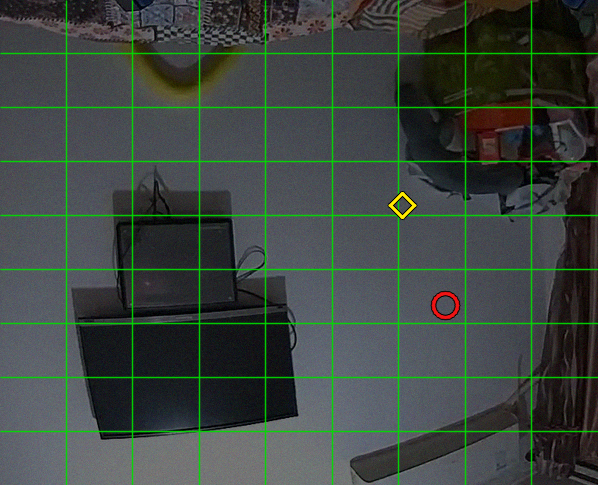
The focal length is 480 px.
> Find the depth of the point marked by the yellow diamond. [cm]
191
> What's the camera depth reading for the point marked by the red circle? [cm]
200
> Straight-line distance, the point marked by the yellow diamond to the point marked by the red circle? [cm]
49
